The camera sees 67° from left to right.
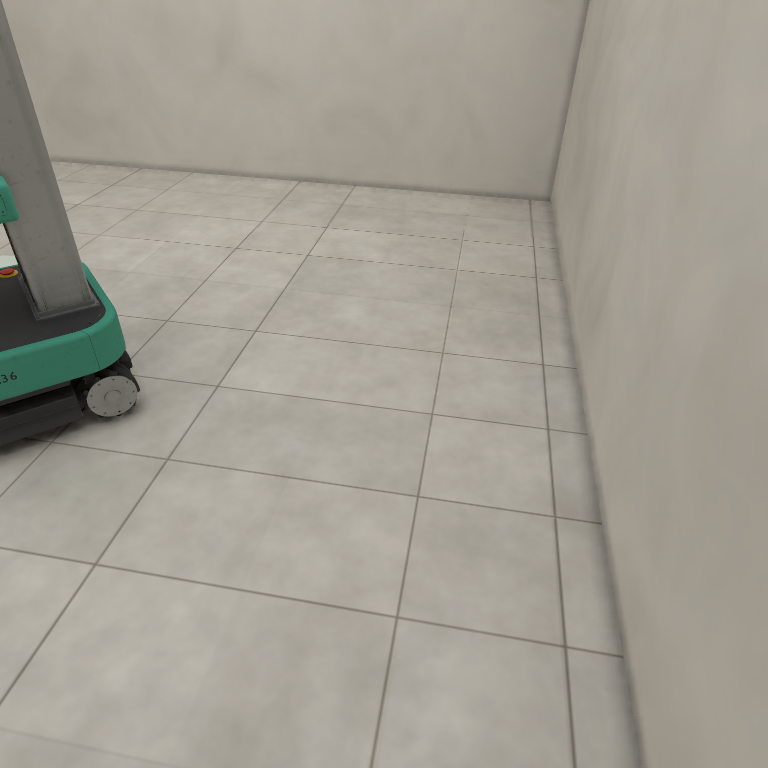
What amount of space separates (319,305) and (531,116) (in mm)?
1513

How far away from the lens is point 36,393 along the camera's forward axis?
4.392 feet

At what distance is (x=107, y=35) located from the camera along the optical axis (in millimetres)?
2835

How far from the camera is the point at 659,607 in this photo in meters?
0.885

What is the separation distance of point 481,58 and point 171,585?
2.527 m

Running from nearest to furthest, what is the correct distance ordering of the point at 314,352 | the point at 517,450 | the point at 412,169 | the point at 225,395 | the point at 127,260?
the point at 517,450, the point at 225,395, the point at 314,352, the point at 127,260, the point at 412,169

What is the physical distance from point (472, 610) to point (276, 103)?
2644mm

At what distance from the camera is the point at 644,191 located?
1250mm

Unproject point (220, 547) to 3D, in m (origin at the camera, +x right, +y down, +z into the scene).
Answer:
(-0.332, 0.332, 1.183)

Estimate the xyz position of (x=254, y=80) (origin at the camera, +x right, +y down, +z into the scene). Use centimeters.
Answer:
(-63.1, -147.8, 283.7)

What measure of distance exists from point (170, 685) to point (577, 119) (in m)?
2.380

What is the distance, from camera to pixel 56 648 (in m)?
1.004

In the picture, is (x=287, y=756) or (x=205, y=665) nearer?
(x=287, y=756)

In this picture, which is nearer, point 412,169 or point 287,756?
point 287,756

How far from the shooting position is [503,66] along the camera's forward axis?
8.593 feet

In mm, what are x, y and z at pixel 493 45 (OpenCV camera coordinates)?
(485, -1498, 2579)

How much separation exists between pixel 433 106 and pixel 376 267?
40.78 inches

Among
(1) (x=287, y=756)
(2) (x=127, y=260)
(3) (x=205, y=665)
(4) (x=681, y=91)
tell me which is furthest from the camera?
(2) (x=127, y=260)

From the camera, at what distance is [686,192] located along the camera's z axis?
992 mm

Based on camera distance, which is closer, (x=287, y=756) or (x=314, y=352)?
(x=287, y=756)

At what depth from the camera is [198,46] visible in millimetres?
2792

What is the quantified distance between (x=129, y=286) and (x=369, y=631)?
62.10 inches

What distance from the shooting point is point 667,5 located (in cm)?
125.2
